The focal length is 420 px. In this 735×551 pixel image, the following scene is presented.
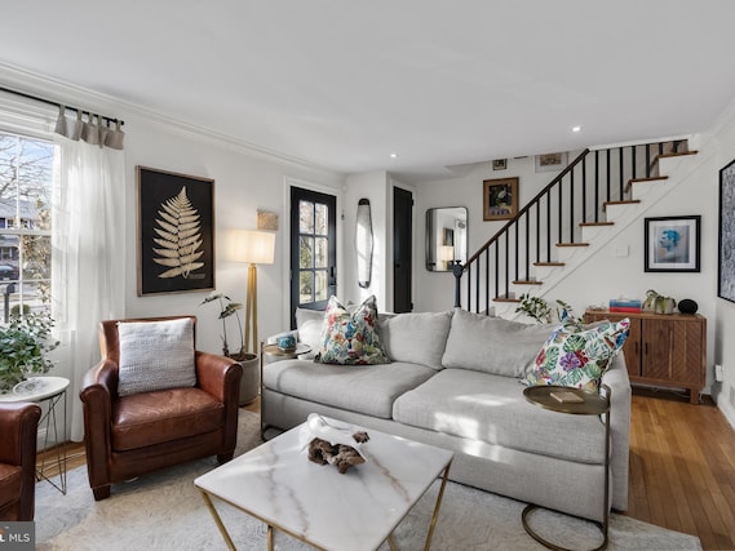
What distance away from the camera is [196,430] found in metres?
2.38

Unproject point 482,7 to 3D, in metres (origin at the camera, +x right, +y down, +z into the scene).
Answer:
(0.52, -1.21, 1.92)

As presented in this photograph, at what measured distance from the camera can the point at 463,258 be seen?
20.0 feet

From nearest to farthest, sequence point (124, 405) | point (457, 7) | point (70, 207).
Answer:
point (457, 7), point (124, 405), point (70, 207)

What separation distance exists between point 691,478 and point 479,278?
349 cm

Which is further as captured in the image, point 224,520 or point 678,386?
point 678,386

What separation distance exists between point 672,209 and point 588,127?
1285mm

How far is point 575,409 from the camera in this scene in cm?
167

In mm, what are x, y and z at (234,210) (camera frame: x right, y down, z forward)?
(-1296, -628, 4103)

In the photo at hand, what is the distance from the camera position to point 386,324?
10.8 ft

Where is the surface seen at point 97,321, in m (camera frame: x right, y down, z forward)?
(-1.90, 0.33, 2.95)

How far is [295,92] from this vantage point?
2873mm

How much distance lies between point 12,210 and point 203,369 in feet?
5.28

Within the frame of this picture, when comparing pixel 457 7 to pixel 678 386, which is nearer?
pixel 457 7

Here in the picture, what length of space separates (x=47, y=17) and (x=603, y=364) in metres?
3.22

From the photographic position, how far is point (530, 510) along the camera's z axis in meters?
2.11

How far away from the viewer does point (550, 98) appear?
3019 millimetres

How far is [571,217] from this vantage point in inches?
194

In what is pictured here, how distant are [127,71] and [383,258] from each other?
350cm

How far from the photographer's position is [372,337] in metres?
3.15

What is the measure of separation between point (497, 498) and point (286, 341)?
1.71 meters

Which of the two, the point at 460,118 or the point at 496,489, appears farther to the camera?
the point at 460,118

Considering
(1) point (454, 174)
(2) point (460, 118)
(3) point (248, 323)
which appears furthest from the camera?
(1) point (454, 174)
